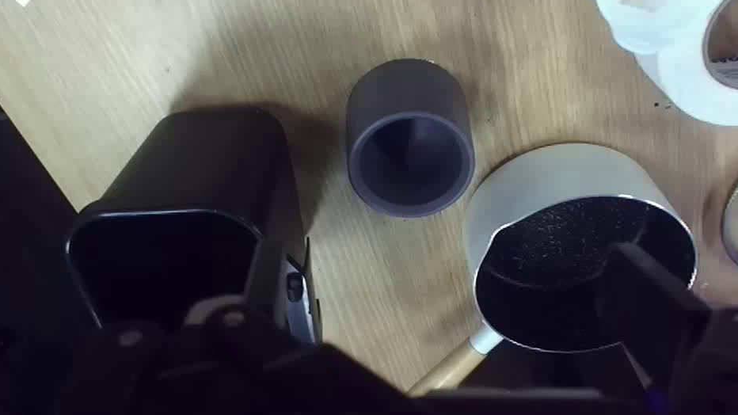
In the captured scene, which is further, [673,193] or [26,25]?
[673,193]

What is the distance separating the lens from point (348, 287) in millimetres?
571

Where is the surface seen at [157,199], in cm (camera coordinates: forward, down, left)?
(33.2, -0.5, 12.3)

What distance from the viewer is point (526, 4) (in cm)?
41.0

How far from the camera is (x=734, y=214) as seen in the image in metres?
0.510

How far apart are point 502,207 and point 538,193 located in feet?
0.098

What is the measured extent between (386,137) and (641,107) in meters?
0.198

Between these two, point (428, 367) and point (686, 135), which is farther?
point (428, 367)

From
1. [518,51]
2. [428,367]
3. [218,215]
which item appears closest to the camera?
[218,215]

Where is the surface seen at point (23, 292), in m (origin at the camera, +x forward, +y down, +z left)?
(1.723, 0.259, 1.051)

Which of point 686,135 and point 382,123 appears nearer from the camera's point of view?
point 382,123

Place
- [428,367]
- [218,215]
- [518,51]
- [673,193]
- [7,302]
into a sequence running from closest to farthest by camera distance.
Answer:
[218,215] < [518,51] < [673,193] < [428,367] < [7,302]

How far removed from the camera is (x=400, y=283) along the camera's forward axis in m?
0.566

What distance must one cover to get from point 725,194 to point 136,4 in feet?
1.629

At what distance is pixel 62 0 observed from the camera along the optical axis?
1.334 feet

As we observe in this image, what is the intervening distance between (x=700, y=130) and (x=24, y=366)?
2116 millimetres

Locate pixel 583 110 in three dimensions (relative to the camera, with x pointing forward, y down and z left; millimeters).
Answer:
(459, -76, -166)

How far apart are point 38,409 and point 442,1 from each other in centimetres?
224.1

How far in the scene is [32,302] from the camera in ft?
5.724

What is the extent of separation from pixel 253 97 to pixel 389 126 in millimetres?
109

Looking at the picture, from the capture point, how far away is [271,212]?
1.187 feet

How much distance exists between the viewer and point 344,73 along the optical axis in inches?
17.28

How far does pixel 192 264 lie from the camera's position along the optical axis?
18.00 inches
